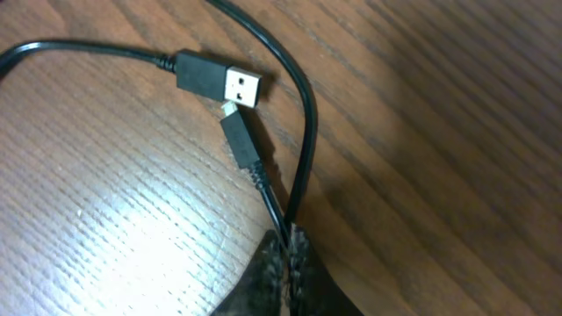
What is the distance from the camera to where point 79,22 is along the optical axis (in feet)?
0.39

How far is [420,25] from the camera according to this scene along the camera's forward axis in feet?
0.39

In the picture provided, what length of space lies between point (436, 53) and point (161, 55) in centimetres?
11.4

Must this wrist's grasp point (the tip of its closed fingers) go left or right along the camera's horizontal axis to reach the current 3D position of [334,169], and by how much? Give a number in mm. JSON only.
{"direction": "right", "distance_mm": 23}

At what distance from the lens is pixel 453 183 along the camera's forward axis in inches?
4.60

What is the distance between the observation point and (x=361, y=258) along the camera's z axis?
116mm

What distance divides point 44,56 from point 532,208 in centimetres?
21.2

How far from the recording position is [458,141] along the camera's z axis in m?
0.12

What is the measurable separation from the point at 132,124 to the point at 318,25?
0.09 metres

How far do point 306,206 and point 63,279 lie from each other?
0.10 m

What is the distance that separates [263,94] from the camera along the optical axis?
118mm

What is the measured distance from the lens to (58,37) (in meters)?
0.12

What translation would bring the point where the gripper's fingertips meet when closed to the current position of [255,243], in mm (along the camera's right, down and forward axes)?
(-9, 1, 21)

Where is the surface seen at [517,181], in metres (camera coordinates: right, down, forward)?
(0.099, 0.010, 0.117)

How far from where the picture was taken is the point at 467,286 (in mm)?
116

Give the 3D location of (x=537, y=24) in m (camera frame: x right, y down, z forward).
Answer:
(0.108, -0.055, 0.118)

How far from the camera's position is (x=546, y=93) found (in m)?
0.12

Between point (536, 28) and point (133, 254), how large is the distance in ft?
0.63

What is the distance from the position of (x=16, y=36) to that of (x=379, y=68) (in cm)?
15.2

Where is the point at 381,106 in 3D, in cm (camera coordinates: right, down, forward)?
(4.3, -2.1, 11.7)

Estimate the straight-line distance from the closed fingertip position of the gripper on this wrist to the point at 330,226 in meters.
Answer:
0.03

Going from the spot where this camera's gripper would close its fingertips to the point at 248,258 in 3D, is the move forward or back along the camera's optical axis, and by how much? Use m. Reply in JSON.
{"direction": "forward", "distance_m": 0.021}
